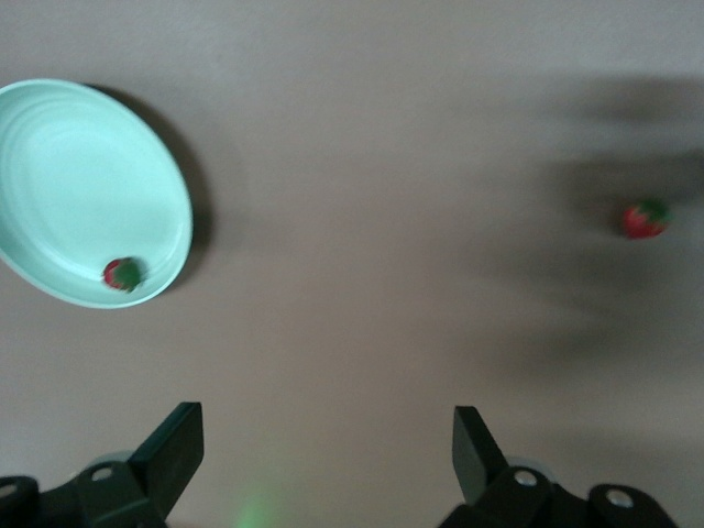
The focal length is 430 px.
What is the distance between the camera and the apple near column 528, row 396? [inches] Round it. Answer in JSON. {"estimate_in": null}
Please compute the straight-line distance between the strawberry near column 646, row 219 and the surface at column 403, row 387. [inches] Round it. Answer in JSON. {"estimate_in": 11}
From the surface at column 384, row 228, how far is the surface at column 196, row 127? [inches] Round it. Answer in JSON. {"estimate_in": 7}
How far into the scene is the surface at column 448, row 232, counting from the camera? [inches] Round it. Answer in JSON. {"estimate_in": 15}
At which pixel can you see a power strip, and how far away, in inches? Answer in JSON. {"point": null, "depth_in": null}
